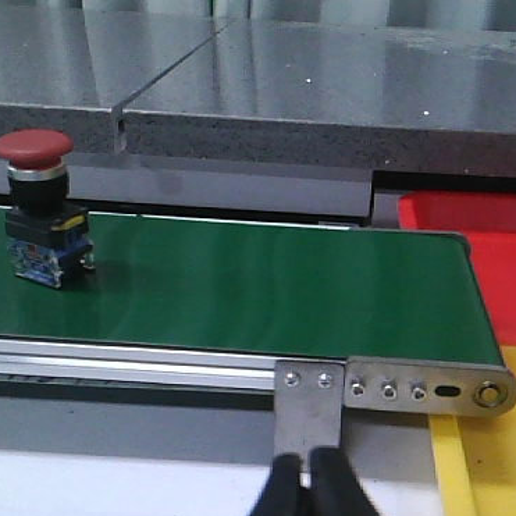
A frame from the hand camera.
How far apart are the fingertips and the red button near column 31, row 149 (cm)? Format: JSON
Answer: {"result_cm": 28.1}
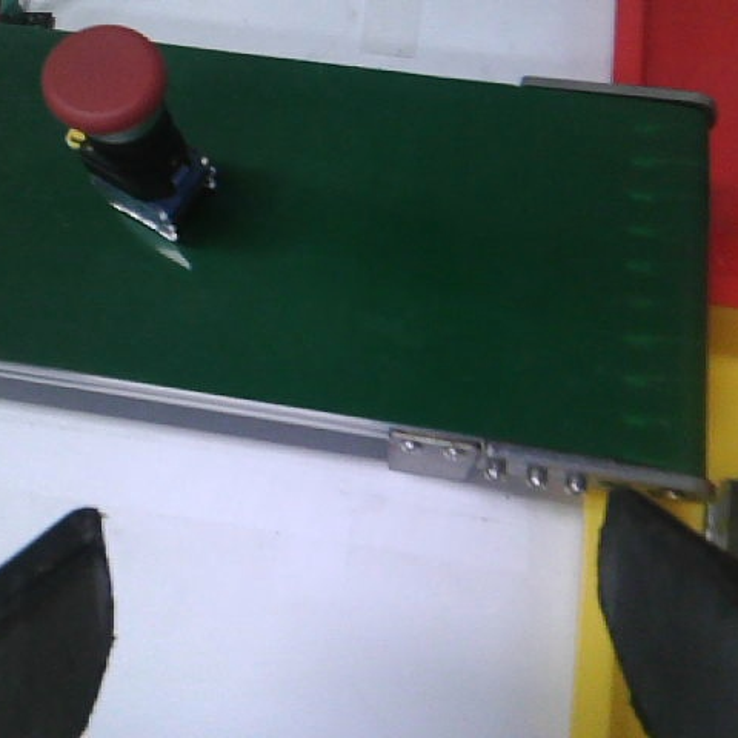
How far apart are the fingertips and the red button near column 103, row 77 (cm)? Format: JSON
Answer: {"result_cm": 17.6}
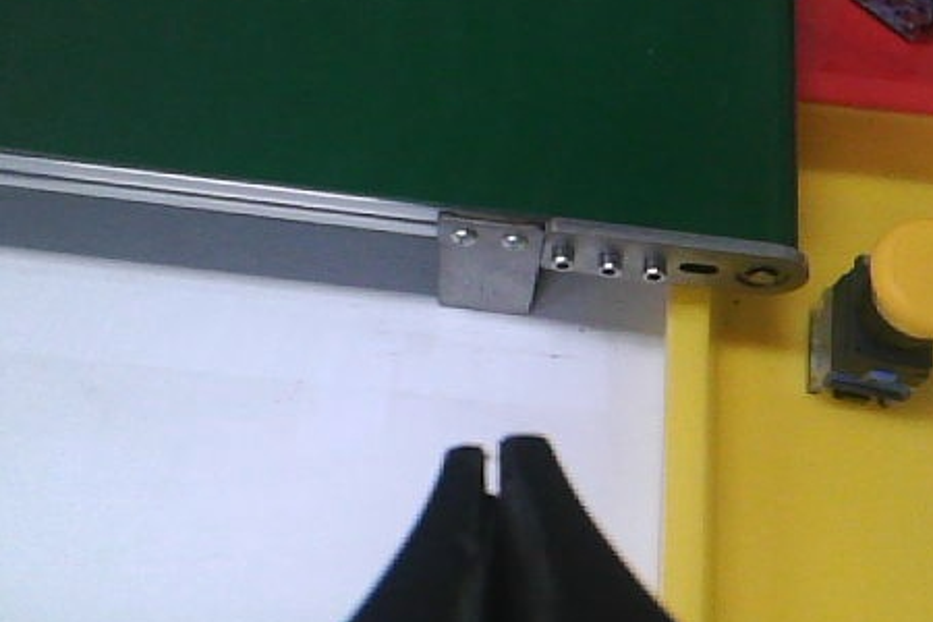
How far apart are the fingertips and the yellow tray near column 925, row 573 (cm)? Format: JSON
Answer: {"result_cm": 26.8}
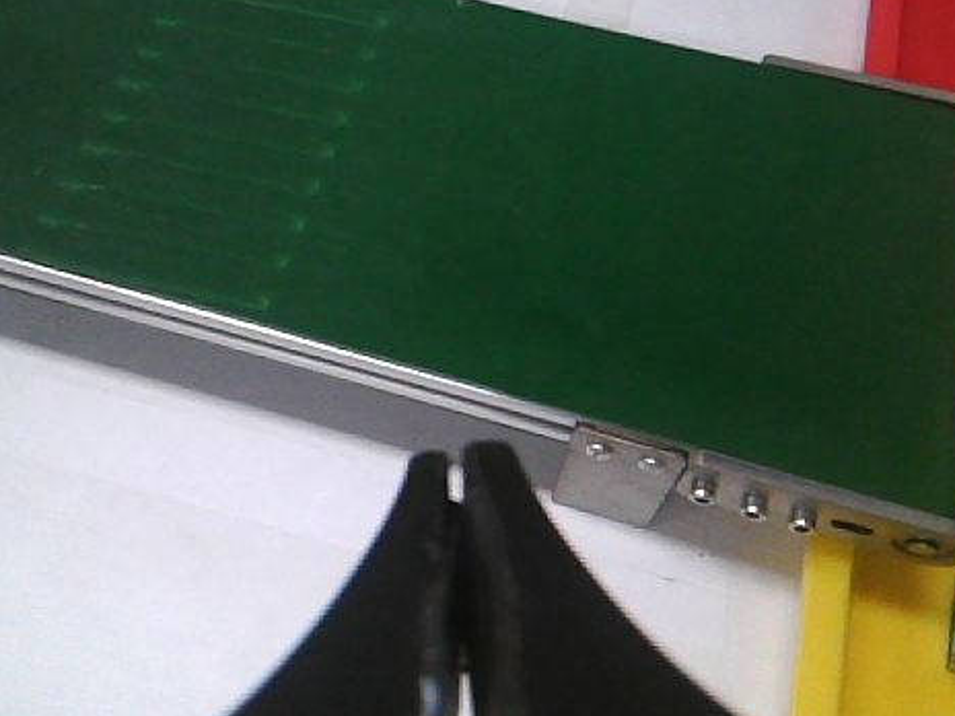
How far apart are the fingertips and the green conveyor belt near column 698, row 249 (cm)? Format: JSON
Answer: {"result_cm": 22.3}
